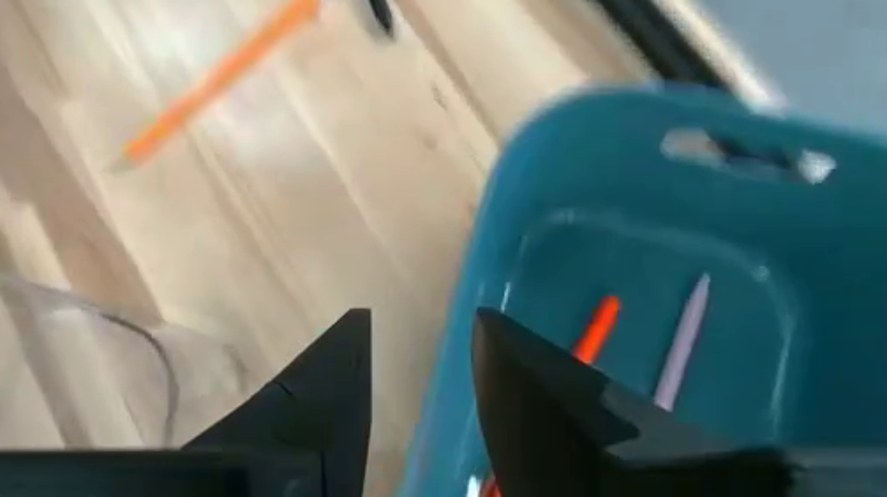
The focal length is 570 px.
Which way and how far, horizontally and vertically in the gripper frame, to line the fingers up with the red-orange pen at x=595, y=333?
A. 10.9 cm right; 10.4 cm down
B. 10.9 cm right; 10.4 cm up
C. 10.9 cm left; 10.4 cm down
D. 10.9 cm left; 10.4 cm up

A. 10.9 cm right; 10.4 cm down

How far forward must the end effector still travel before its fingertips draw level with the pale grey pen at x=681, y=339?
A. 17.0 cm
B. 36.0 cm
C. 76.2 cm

A. 17.0 cm

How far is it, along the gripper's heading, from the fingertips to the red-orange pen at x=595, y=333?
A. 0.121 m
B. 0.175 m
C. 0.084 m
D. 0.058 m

B. 0.175 m

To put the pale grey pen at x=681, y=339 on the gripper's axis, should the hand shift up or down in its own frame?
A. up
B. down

B. down

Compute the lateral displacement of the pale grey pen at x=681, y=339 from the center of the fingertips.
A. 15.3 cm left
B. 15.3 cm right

B. 15.3 cm right

